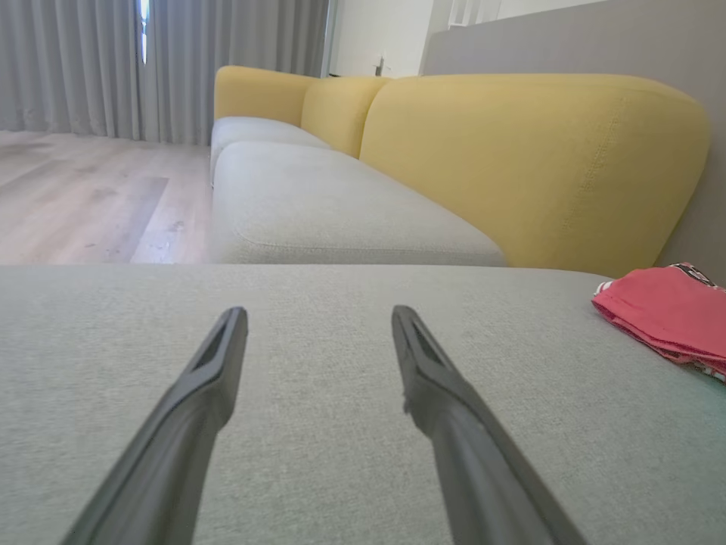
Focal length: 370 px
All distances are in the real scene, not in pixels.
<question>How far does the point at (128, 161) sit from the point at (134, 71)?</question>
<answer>roughly 3.7 feet</answer>
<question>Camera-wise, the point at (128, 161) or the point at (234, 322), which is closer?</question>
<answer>the point at (234, 322)</answer>
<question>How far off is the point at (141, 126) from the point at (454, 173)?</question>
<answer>roughly 10.2 feet</answer>
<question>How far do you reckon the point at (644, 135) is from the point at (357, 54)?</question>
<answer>roughly 7.4 feet</answer>
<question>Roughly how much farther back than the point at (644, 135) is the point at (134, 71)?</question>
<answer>roughly 7.1 feet</answer>
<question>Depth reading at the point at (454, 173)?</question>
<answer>roughly 3.3 feet</answer>
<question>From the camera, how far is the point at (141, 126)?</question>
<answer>roughly 9.9 feet</answer>
